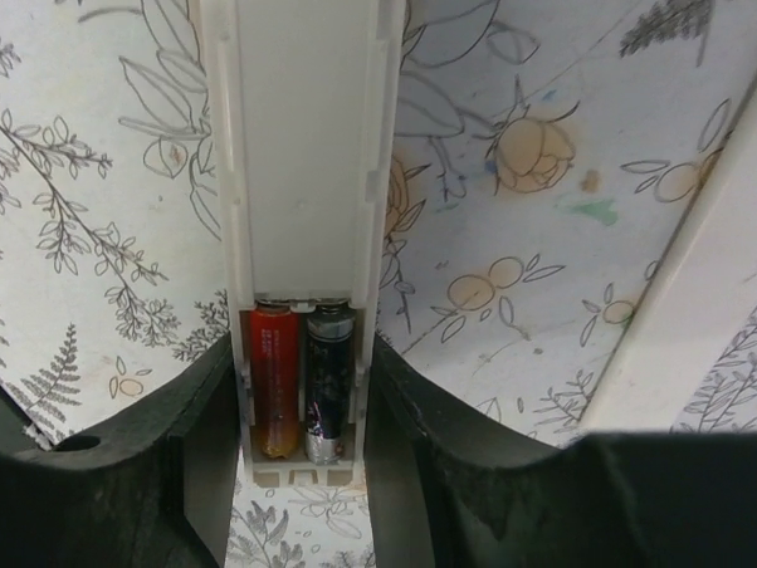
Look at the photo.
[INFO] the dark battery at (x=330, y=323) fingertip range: 39 mm
